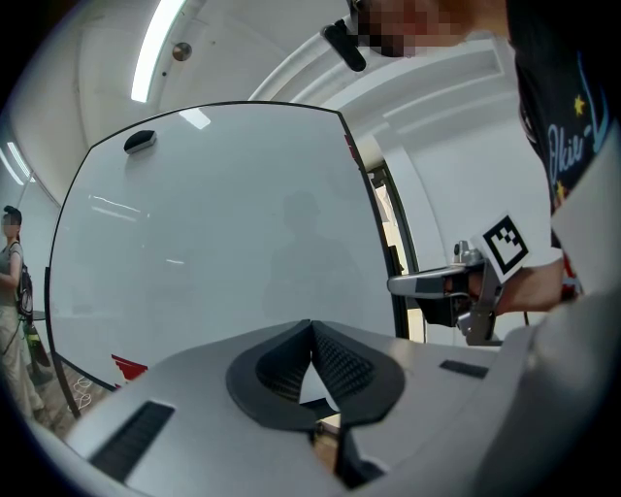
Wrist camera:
What's the camera depth reading for the whiteboard @ column 213, row 233 in centimeters? Number only.
Answer: 26.2
Estimate how far from the lens point column 345, row 306 is. Measure in centimeters. Number only.
Answer: 29.2
closest to cam between point column 323, row 146 and point column 226, row 229?
Answer: point column 226, row 229
How far does the camera sit from point column 272, row 223 in centimeters? Number only.
Answer: 29.6
Find the depth of point column 196, row 163. Measure in centimeters. Number only.
Answer: 28.3
